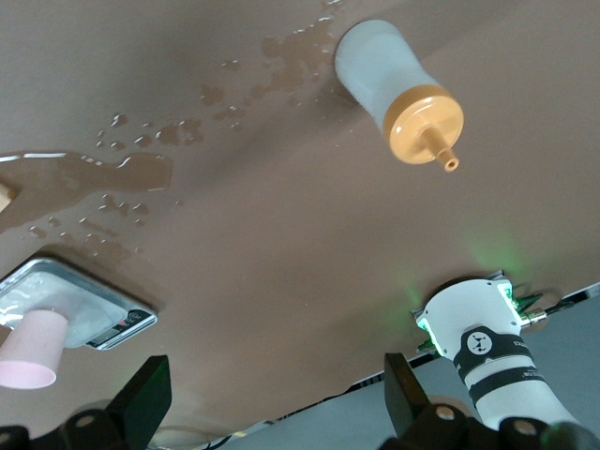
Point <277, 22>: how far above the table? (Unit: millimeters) Its height is 0 millimetres.
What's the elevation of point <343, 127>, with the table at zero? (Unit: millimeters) It's 0 millimetres up.
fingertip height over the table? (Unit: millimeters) The tips are 295 millimetres up.
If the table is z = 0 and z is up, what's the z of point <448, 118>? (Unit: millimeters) It's 160 millimetres up.
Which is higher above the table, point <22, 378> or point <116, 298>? It's point <22, 378>.
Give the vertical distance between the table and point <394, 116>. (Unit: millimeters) Its height is 150 millimetres.
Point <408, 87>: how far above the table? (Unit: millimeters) Its height is 134 millimetres.
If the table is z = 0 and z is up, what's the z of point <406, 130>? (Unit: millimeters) It's 158 millimetres up.
